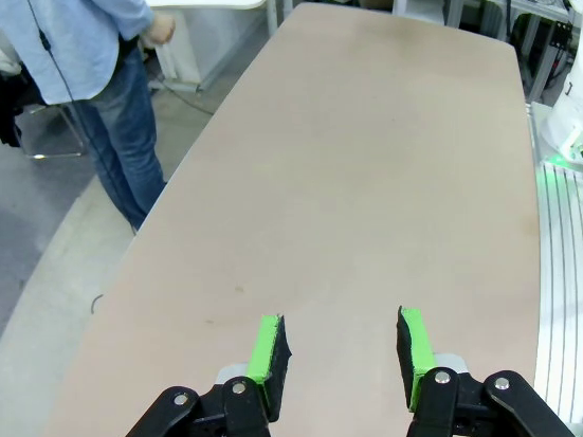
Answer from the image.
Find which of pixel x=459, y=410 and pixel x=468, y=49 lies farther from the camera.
pixel x=468, y=49
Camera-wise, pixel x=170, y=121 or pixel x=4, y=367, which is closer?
pixel x=4, y=367
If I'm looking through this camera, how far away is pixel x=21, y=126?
about 2.31 metres
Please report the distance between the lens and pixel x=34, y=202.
about 1.88 metres
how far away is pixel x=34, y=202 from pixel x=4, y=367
about 0.96 metres
